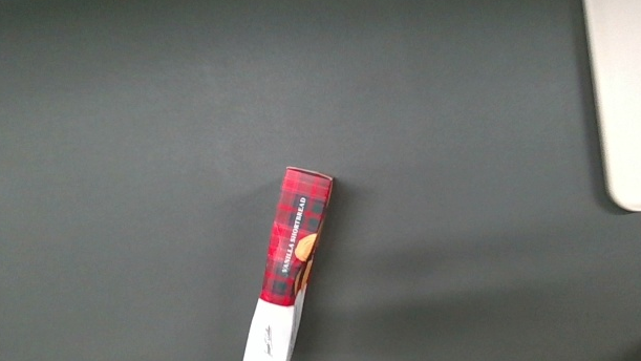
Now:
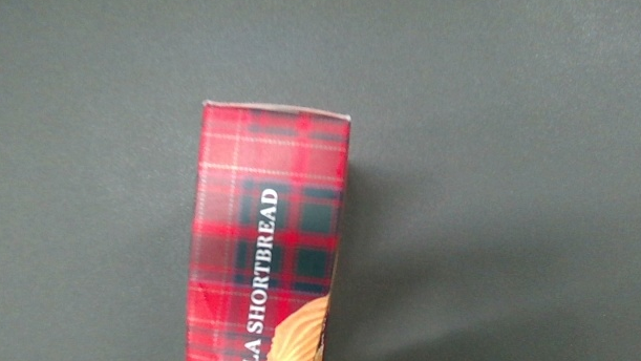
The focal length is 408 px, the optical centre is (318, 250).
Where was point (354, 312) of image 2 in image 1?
[328, 248]
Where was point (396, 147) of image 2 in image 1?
[359, 174]
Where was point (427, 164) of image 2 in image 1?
[372, 184]
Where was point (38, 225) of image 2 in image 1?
[185, 186]
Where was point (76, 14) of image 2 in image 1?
[217, 89]
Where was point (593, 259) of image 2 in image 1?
[444, 240]
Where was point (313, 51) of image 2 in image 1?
[326, 123]
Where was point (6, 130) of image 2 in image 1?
[176, 139]
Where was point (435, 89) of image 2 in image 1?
[382, 149]
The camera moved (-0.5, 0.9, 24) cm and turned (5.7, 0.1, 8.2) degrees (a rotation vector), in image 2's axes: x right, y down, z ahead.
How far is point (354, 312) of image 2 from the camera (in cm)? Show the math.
Match in image 1: (328, 248)
Lens distortion: small
Corrected for the turn = (328, 248) rotated by (-5.7, -0.1, -8.2) degrees = (330, 287)
Disparity in y = 287 - 312 = -25 px
Pixels from centre = 287 - 250 = 37 px
Depth = (focal length * move down - pixels from centre * move ahead) / disparity = (408 * 0.9 - 37 * 24) / (-25) = (367.2 - 888) / (-25) = -520.8 / (-25) = 20.8 cm
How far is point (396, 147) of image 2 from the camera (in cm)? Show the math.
Match in image 1: (359, 174)
Lens distortion: small
Corrected for the turn = (359, 174) rotated by (-5.7, -0.1, -8.2) degrees = (349, 210)
Disparity in y = 210 - 147 = 63 px
Pixels from centre = 210 - 250 = -40 px
Depth = (focal length * move down - pixels from centre * move ahead) / disparity = (408 * 0.9 - (-40) * 24) / 63 = (367.2 - (-960)) / 63 = 1327.2 / 63 = 21.1 cm
